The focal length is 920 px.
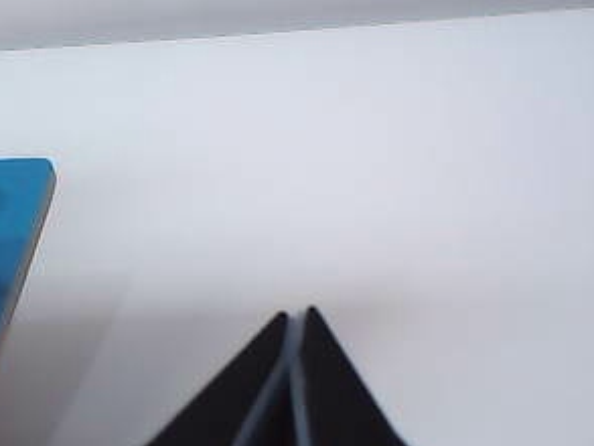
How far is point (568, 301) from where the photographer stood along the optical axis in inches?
11.74

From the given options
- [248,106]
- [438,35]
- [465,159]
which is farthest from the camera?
[438,35]

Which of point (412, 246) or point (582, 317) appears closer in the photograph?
point (582, 317)

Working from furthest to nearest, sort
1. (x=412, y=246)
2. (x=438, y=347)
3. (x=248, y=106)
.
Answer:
(x=248, y=106) → (x=412, y=246) → (x=438, y=347)

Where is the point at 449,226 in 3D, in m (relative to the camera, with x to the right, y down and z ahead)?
(0.058, 0.001, 0.347)

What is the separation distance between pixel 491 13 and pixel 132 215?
0.955ft

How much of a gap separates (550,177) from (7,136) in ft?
0.901

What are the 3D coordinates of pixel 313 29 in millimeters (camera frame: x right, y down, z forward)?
(10, -123, 582)

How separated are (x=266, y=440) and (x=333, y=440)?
1.6cm

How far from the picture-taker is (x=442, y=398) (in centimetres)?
26.8

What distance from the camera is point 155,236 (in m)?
0.372

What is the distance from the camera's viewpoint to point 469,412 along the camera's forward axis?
0.859 ft

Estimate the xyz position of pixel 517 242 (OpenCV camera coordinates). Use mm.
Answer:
(80, 7, 331)

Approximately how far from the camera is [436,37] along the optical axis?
0.518 meters

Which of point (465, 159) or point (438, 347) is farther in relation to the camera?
point (465, 159)

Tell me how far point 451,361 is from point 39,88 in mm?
337

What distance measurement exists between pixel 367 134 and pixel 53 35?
0.901ft

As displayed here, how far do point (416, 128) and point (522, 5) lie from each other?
190mm

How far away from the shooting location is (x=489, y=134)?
0.407m

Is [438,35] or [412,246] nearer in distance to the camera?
[412,246]

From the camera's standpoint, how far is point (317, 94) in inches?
18.55

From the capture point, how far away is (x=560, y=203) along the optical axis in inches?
13.73

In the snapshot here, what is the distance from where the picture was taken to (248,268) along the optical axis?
0.342 m
